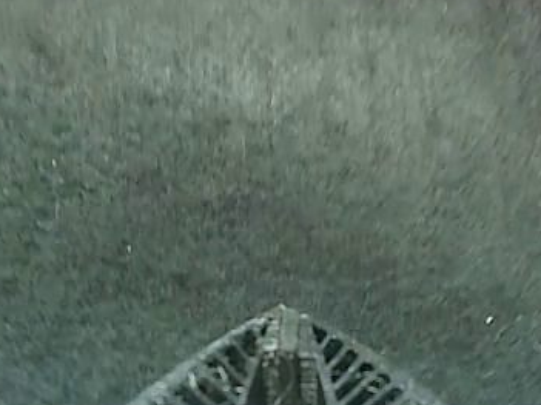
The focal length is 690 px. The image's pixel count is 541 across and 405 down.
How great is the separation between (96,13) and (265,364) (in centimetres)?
12.3

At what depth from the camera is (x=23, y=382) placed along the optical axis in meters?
0.175

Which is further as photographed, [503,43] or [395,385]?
[503,43]

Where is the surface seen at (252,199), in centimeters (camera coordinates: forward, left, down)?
(18.5, 0.5, -0.1)

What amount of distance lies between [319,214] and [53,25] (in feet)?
0.295

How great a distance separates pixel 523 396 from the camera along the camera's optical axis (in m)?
0.168

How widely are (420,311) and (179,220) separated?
67mm

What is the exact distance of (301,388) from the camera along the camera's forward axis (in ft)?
0.399

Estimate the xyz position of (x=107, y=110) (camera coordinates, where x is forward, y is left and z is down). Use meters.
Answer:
(0.193, 0.043, -0.025)

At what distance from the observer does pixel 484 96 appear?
0.191 m

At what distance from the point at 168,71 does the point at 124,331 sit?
2.79 inches

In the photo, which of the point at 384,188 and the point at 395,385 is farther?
the point at 384,188

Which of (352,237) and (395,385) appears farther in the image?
(352,237)

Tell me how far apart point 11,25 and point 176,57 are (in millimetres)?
45

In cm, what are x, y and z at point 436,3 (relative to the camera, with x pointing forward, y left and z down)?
(20.0, -4.8, -5.7)

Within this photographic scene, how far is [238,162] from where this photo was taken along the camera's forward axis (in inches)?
7.39

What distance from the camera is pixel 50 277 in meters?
0.181

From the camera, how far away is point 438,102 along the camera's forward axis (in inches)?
7.52

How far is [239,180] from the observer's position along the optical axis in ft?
0.611

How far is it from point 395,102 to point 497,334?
0.069 m

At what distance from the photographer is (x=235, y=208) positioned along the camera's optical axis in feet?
0.605
